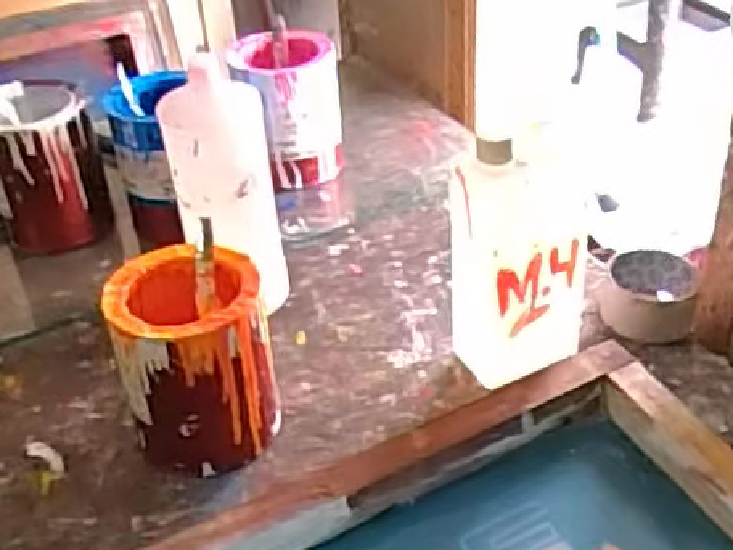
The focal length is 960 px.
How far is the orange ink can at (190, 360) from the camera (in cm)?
72.4
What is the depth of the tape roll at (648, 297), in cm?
85.1
